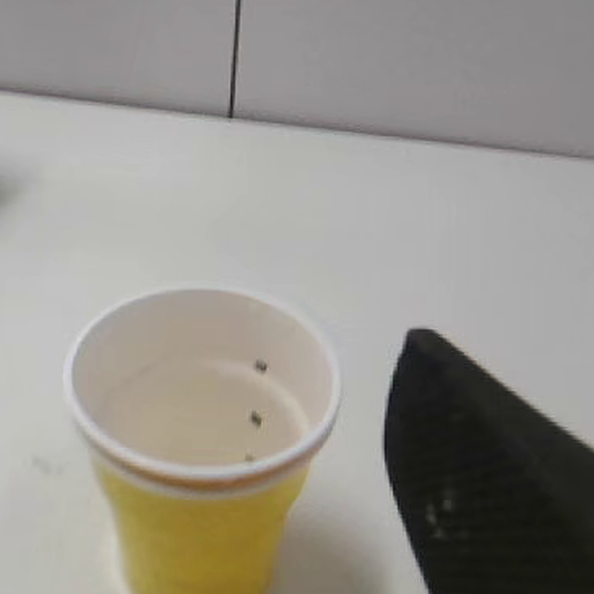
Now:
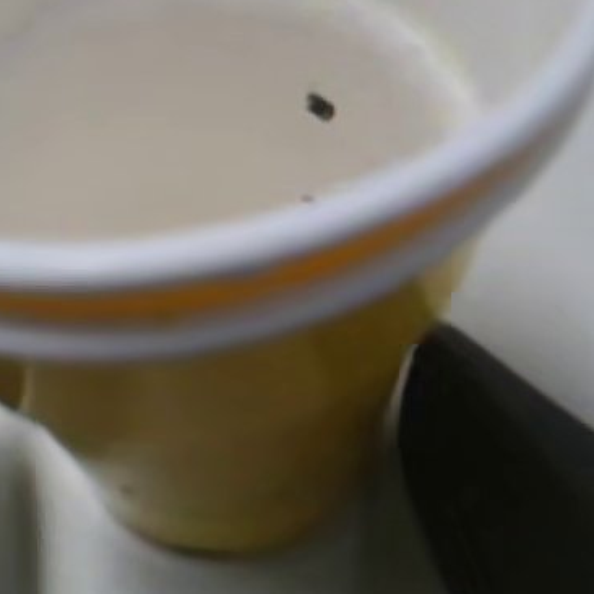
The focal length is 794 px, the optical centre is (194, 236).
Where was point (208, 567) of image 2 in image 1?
out of view
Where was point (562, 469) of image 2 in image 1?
on the gripper
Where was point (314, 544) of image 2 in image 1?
out of view
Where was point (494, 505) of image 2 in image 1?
on the gripper
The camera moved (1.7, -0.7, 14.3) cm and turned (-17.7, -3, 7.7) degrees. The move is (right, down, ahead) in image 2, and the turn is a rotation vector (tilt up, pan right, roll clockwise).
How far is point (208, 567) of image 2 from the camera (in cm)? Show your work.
In image 1: out of view, so can't triangulate
Estimated depth ≈ 11.0 cm
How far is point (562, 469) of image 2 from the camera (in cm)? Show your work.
In image 1: it moves with the camera, so can't triangulate
Estimated depth ≈ 8.3 cm
